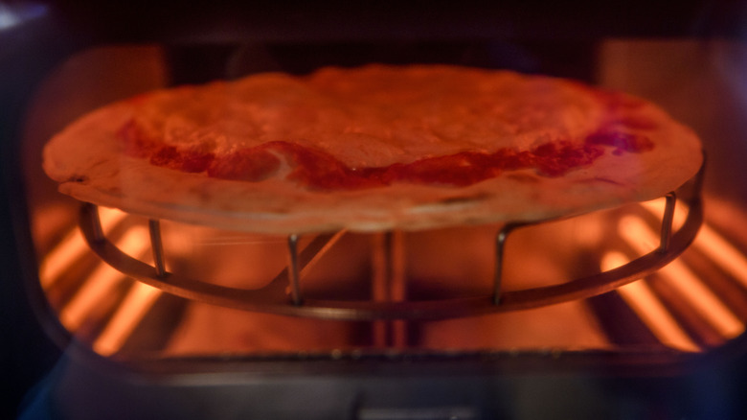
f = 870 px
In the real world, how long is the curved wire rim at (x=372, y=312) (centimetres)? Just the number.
20.2
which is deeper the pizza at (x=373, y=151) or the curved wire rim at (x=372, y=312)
pizza
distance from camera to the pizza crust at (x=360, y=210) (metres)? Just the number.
0.295
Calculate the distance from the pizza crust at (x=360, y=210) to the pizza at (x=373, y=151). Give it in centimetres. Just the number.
5.8
